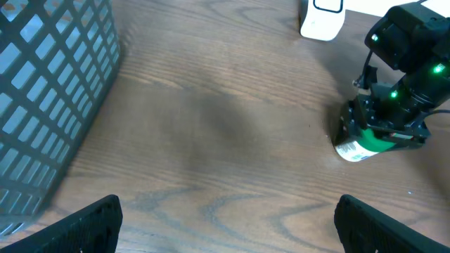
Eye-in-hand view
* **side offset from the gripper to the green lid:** Right: 9.0 inches.
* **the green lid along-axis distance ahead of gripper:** 9.2 inches.
